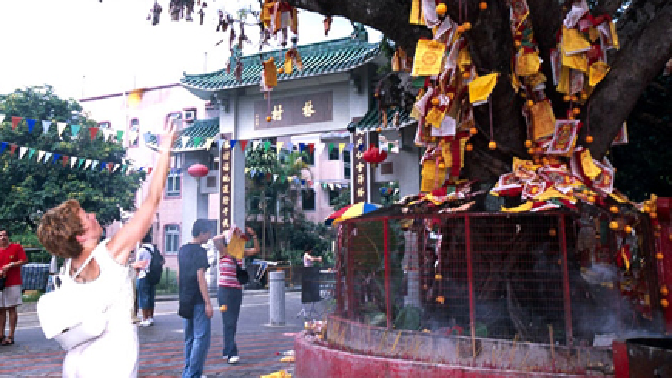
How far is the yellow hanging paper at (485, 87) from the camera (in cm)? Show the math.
Edge pixels: (499, 73), (471, 104)
Physical size: about 38.9 cm
Apparent size = sqrt((499 - 471)^2 + (104 - 73)^2) = 42 px
Focal length: about 690 px
Distance = focal length * physical size / apparent size = 690 * 38.9 / 42 = 639.1 cm
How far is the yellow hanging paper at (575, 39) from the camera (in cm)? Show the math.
Edge pixels: (560, 43), (590, 43)
Physical size: about 30.6 cm
Apparent size = 590 - 560 = 30 px
Distance = focal length * physical size / apparent size = 690 * 30.6 / 30 = 703.8 cm
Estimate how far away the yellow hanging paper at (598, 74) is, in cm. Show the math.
Edge pixels: (608, 65), (588, 85)
Physical size: about 29.1 cm
Apparent size = sqrt((608 - 588)^2 + (85 - 65)^2) = 28 px
Distance = focal length * physical size / apparent size = 690 * 29.1 / 28 = 717.1 cm
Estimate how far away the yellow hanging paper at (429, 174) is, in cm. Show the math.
Edge pixels: (428, 159), (427, 192)
Physical size: about 35.2 cm
Apparent size = sqrt((428 - 427)^2 + (192 - 159)^2) = 33 px
Distance = focal length * physical size / apparent size = 690 * 35.2 / 33 = 736.0 cm
